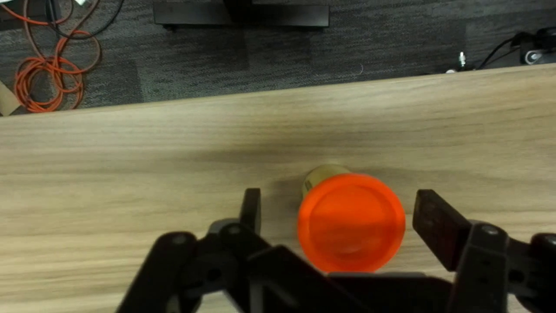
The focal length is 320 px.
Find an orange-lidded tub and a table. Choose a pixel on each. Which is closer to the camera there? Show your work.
Orange-lidded tub: at (352, 221), depth ≈ 15.4 cm
Table: at (130, 173), depth ≈ 19.6 cm
Compare the depths: 15.4 < 19.6
Answer: orange-lidded tub
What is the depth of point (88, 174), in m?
0.20
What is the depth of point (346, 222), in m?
0.15
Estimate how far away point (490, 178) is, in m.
0.21
